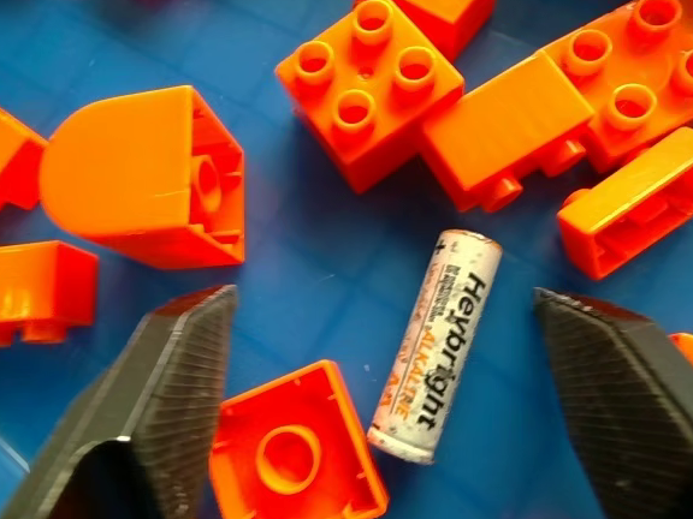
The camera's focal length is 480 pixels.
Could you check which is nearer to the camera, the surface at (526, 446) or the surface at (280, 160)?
The surface at (526, 446)
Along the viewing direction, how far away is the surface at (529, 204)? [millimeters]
114 mm
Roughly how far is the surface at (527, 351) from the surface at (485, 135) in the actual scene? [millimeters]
48 mm
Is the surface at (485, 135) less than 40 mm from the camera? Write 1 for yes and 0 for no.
0
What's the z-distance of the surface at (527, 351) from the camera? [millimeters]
107 mm
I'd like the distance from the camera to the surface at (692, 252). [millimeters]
107 mm
